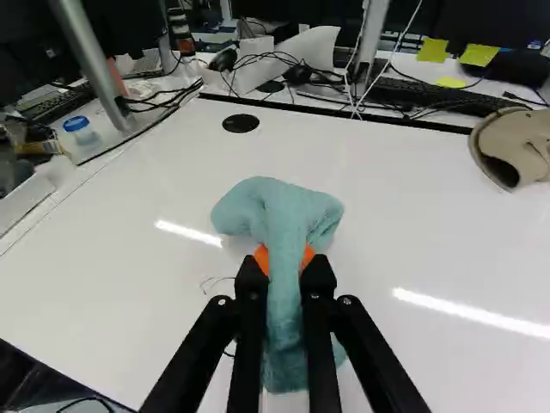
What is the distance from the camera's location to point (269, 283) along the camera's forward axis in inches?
5.36

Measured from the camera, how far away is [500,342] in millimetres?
211

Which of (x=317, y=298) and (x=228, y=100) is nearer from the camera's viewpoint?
(x=317, y=298)

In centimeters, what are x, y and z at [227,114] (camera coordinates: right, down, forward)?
(-14.2, -25.4, 51.9)

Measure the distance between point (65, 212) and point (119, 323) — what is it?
0.232 metres

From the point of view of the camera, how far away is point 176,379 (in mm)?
85

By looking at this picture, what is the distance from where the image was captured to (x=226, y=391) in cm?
18.9

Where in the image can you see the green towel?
[296, 211]

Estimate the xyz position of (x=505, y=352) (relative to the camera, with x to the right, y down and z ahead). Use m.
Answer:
(0.235, 0.145, 0.205)

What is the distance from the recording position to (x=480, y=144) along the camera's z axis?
1.406ft

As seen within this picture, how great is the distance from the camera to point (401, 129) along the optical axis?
0.478 m

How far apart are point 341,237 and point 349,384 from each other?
165mm

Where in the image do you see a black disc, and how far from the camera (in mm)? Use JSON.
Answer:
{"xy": [241, 123], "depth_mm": 490}

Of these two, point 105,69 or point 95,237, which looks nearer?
point 95,237

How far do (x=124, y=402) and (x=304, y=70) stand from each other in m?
0.776

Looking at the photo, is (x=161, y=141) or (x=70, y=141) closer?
(x=161, y=141)

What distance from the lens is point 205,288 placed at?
24.8cm

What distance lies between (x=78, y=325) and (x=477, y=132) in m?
0.779

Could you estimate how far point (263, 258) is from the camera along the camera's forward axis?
0.151 meters
